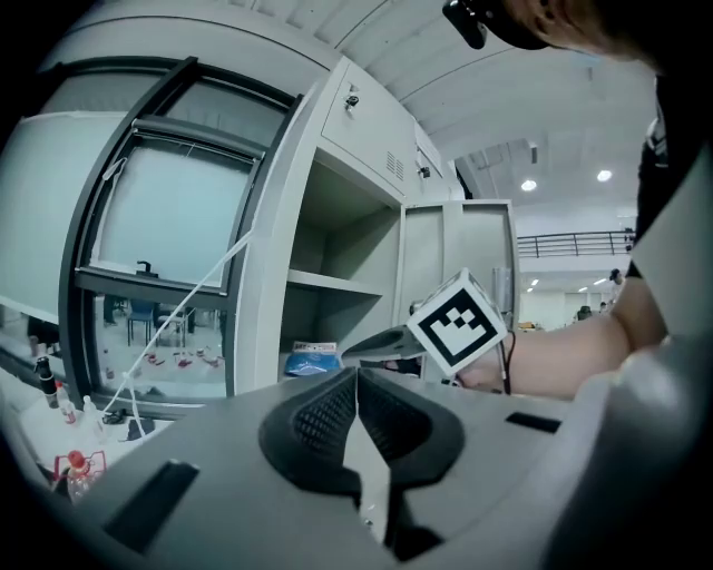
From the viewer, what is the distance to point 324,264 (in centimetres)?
68.5

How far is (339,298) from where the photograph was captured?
574 millimetres

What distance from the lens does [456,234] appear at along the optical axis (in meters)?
0.325

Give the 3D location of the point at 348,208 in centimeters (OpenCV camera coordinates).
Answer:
(-2.4, -22.8, 47.5)

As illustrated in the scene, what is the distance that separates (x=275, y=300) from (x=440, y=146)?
203.0 cm

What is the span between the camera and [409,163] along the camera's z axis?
427mm

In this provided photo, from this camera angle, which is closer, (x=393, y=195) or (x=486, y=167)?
(x=393, y=195)

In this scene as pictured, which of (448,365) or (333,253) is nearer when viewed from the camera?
(448,365)

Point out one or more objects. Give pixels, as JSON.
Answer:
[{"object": "bag", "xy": [313, 362]}]

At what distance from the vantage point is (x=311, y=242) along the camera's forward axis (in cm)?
67.3

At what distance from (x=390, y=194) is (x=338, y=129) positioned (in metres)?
0.180

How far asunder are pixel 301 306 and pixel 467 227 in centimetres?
60.9

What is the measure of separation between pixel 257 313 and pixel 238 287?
2.248ft

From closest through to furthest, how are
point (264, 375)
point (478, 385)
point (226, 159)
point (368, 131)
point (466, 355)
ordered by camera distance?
1. point (466, 355)
2. point (478, 385)
3. point (264, 375)
4. point (368, 131)
5. point (226, 159)

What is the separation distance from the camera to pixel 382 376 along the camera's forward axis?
3.69 inches

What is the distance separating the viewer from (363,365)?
19.3 centimetres

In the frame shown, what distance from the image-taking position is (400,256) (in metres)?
0.379

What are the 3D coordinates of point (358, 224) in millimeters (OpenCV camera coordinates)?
(6, -207, 554)
